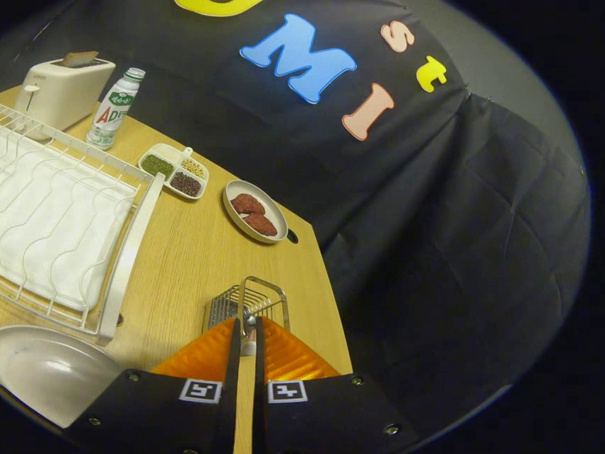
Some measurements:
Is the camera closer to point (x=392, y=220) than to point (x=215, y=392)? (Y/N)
N
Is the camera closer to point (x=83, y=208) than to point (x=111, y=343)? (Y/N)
N
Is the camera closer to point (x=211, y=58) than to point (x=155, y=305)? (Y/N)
N
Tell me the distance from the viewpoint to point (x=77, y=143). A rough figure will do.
Around 189 millimeters
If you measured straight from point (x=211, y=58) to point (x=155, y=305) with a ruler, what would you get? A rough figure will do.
Around 764 millimeters
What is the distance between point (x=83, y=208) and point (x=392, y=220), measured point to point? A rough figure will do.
Around 1125 millimeters
